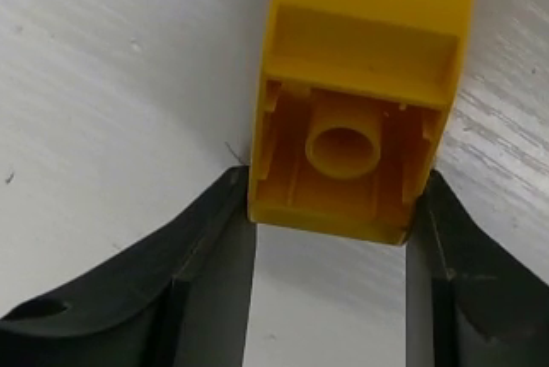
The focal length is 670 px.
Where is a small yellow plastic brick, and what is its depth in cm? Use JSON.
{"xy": [369, 23], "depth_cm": 10.4}
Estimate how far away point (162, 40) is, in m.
0.131
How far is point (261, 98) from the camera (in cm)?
11.3
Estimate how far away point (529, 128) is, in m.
0.141
